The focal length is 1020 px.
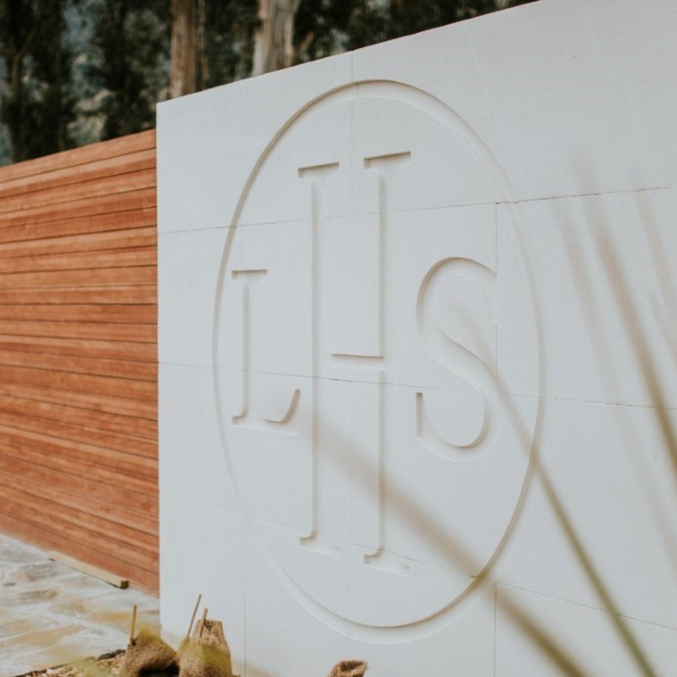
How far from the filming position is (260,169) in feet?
13.1

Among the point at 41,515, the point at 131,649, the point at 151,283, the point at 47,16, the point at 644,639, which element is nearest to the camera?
the point at 644,639

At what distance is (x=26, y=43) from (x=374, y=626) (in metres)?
24.0

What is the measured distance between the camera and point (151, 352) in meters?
5.34

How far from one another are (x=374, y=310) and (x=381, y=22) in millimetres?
22637

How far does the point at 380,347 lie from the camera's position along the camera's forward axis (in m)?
3.48

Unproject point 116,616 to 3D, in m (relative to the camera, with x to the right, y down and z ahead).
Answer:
(-1.05, 1.31, 4.80)

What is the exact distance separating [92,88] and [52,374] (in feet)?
150

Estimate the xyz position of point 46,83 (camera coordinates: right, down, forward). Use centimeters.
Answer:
(-751, -653, 2627)

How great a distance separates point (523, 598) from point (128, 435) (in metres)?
3.09

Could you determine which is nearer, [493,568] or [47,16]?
[493,568]

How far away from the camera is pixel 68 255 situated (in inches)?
238

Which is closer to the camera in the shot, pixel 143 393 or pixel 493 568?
pixel 493 568

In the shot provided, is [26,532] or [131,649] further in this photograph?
[26,532]

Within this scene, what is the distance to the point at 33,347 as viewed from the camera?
647 centimetres

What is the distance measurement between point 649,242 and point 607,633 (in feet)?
3.40

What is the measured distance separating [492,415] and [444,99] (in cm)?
100

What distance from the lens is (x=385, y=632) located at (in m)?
3.47

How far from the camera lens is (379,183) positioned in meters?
3.46

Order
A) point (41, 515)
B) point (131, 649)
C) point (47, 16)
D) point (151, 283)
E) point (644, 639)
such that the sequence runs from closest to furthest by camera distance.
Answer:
point (644, 639) → point (131, 649) → point (151, 283) → point (41, 515) → point (47, 16)

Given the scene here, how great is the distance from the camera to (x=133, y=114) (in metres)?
26.9

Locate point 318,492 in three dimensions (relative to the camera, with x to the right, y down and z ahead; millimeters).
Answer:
(-73, 563, 3746)

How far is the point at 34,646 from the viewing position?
4618 millimetres
